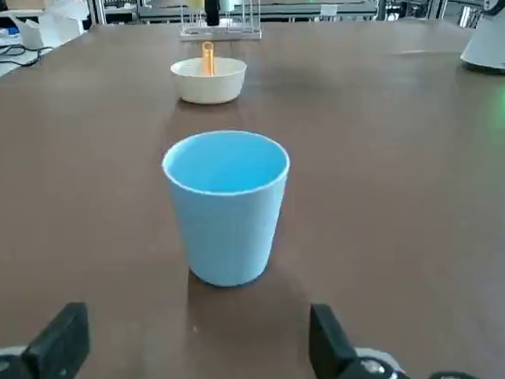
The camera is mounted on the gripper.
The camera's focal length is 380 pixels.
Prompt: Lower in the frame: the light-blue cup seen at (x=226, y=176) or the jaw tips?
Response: the jaw tips

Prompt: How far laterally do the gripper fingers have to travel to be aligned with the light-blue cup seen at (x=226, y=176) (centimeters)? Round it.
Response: right 1 cm

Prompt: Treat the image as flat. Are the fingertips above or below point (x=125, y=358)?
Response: above

